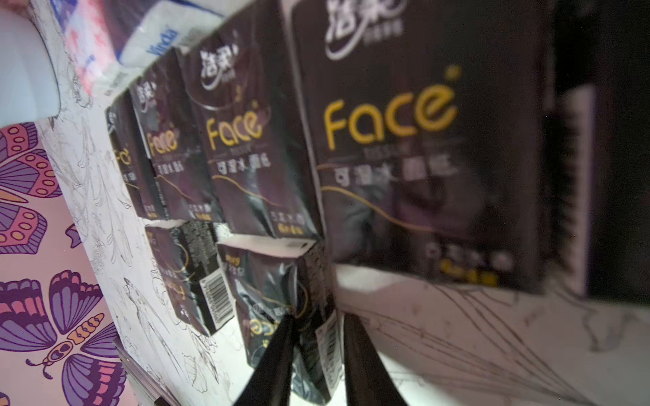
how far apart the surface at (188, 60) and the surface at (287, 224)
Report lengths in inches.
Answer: 2.4
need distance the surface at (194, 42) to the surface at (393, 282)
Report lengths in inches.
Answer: 4.6
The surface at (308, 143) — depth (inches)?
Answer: 2.4
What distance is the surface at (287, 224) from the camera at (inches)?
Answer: 2.8
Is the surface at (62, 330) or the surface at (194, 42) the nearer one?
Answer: surface at (194, 42)
